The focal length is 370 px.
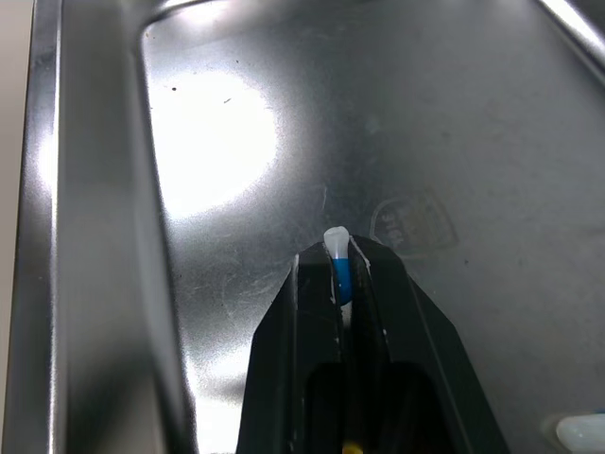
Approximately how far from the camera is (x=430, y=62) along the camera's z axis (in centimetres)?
13.6

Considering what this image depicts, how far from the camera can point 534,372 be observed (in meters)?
0.089

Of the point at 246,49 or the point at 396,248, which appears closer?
the point at 396,248

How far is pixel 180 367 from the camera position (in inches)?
3.65

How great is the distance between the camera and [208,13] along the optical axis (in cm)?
15.8

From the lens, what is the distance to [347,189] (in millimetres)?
114

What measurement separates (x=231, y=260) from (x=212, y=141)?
4.5cm

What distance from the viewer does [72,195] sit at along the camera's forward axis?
100 millimetres

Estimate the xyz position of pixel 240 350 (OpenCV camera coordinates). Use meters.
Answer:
(-0.016, 0.031, 0.094)

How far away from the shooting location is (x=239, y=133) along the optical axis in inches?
4.96

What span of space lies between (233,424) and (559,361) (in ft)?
0.263

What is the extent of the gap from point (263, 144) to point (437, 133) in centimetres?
5.8

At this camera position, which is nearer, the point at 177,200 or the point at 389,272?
the point at 389,272

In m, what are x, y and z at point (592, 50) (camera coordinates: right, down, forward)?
(0.104, -0.064, 0.131)

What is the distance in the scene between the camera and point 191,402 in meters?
0.089

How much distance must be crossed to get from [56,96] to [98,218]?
0.044 meters

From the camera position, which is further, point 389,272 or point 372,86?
point 372,86

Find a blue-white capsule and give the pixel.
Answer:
(338, 272)
